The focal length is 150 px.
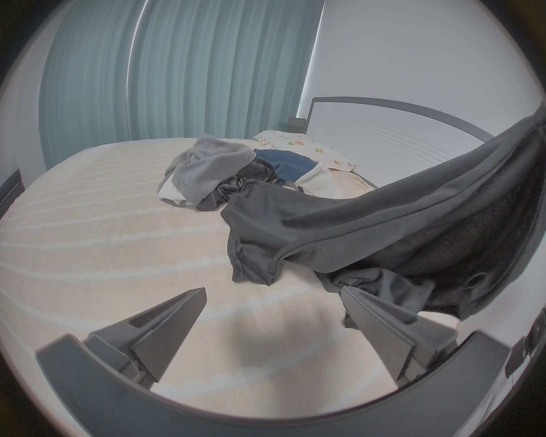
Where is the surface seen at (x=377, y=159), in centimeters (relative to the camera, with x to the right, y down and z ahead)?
(51.2, -28.7, 59.5)

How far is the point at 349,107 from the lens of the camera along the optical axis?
2.302 ft

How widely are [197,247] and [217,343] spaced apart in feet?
0.483

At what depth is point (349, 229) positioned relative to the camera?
0.125 m

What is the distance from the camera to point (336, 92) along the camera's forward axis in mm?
794

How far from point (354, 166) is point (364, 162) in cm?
6.6

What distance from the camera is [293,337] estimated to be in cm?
14.2

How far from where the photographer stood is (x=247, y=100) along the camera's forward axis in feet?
3.806

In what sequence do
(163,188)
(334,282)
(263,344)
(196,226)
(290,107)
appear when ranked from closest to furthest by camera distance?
(263,344)
(334,282)
(196,226)
(163,188)
(290,107)

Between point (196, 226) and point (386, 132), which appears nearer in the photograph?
point (196, 226)

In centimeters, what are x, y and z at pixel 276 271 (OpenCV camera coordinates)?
(0.5, 7.2, 19.3)

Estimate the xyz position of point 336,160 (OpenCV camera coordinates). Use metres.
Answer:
(0.350, -0.315, 0.735)

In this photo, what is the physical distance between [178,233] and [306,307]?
239 mm

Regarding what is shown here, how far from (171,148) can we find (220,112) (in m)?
0.809

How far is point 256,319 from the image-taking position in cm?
15.5

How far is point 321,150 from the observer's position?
711 millimetres

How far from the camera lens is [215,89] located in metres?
1.010

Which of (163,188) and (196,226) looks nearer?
(196,226)

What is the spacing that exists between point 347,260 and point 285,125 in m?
1.682

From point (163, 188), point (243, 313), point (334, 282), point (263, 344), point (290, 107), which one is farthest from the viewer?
point (290, 107)

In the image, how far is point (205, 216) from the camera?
0.286 metres

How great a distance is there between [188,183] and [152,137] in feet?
4.837

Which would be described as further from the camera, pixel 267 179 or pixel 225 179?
pixel 267 179
